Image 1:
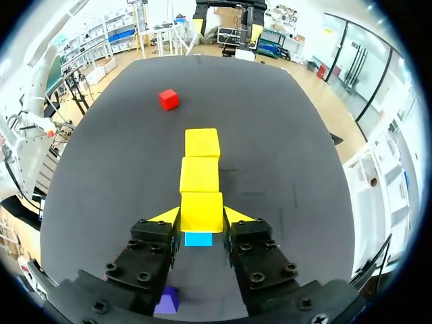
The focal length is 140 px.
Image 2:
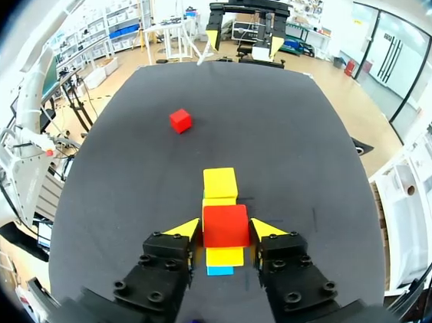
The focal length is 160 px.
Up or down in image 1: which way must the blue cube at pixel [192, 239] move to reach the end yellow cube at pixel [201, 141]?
Up.
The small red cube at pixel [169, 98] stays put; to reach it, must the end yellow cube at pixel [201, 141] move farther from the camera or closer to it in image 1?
Farther.
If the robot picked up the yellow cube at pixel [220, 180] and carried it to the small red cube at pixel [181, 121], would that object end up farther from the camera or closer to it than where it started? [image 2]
Farther.
